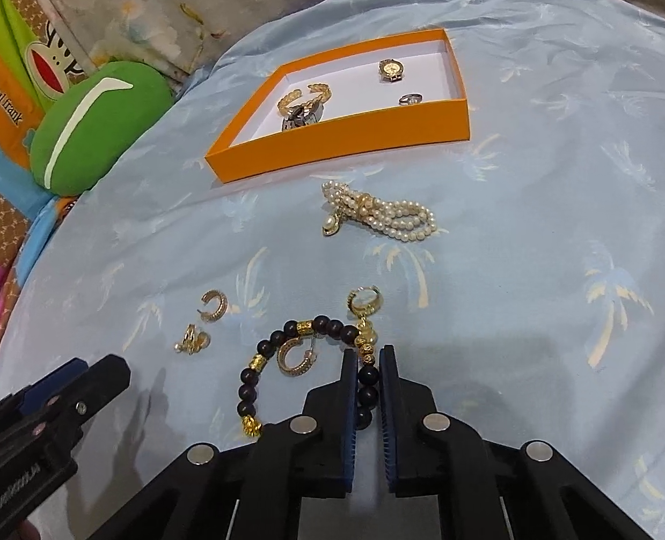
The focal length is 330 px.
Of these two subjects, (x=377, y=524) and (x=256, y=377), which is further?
(x=256, y=377)

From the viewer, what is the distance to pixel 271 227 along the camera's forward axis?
0.205 meters

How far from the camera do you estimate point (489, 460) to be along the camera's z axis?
0.196 ft

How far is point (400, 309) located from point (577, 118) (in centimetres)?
19.2

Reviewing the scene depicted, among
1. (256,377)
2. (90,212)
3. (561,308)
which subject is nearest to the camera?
(561,308)

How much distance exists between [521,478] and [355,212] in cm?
14.7

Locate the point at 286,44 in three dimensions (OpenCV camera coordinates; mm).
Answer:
(-90, -389, 478)

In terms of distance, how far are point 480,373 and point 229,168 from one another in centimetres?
23.7

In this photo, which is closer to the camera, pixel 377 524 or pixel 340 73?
pixel 377 524

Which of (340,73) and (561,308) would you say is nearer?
(561,308)

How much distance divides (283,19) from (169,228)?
450 millimetres

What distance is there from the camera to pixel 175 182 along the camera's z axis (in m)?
0.327

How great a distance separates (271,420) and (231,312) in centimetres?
6.8

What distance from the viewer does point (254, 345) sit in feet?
0.519

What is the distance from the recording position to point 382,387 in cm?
10.0

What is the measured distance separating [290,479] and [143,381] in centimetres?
15.4

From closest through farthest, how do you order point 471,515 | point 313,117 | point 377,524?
1. point 471,515
2. point 377,524
3. point 313,117

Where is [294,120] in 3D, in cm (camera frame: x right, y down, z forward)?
(-3.6, -13.2, 27.4)

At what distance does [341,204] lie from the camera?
0.592 ft

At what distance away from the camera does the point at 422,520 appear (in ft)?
0.282

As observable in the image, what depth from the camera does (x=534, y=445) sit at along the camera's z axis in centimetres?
6.1

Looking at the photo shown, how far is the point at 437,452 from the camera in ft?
0.224

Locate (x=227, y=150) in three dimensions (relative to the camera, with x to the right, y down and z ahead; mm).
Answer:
(-85, -94, 243)
